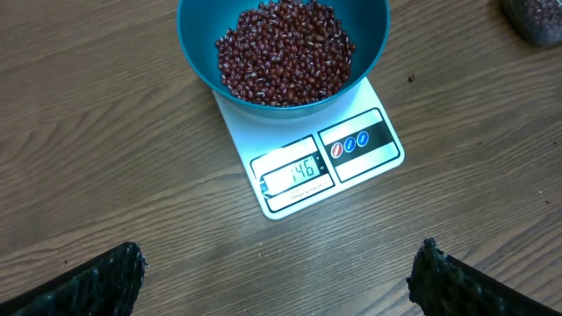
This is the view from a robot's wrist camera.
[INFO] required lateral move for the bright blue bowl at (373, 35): right
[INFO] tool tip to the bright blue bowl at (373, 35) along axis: 0.19 m
